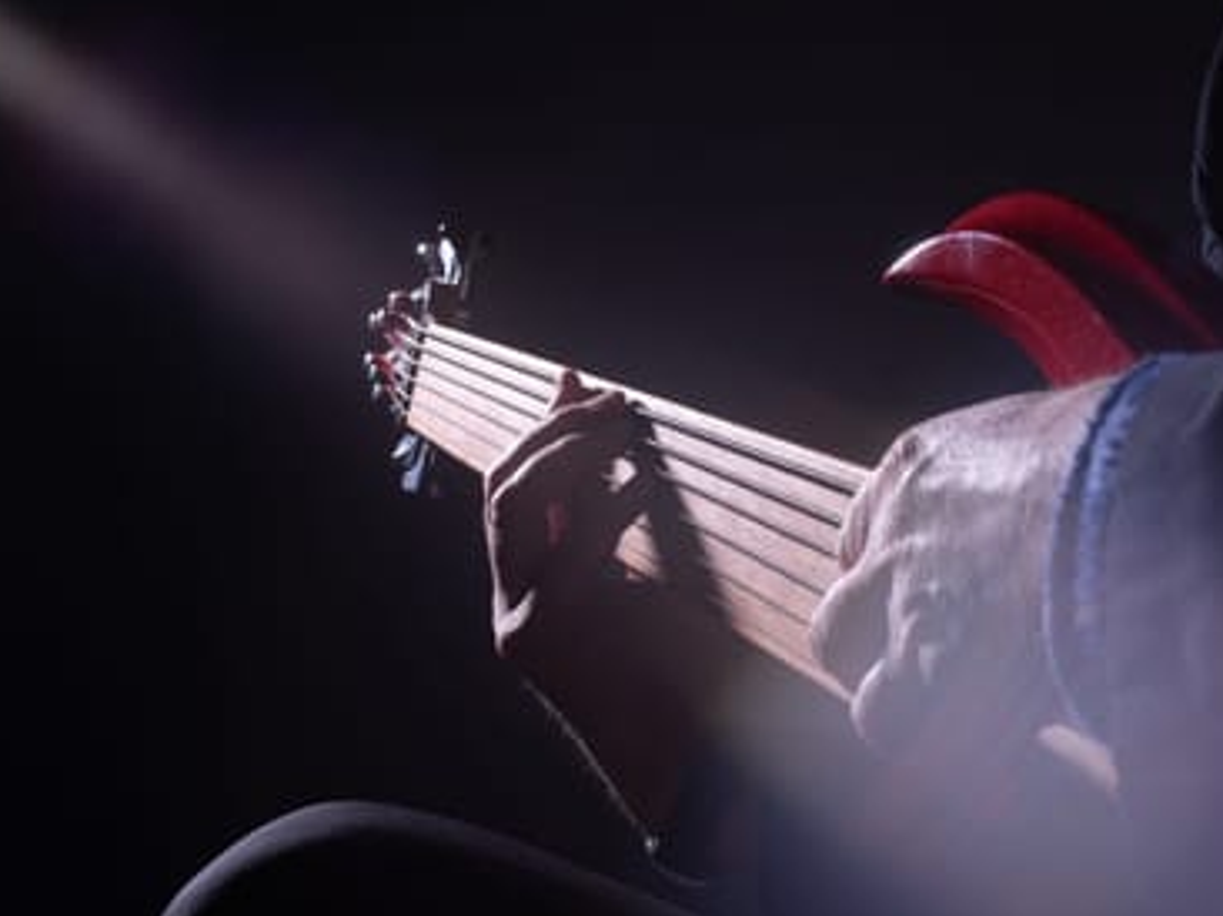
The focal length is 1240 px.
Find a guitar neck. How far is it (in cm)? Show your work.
Position in the image: (700, 486)
Edge pixels: (385, 335), (833, 576)
Size in the image = sqrt((833 - 385)^2 + (576 - 335)^2) = 509 px
Physical size ≈ 28.0 cm
Distance = focal length * physical size / size in the image = 1240 * 28.0 / 509 = 68.2 cm
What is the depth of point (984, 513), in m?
0.410
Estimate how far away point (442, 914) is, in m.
0.472
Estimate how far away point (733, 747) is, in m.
0.745
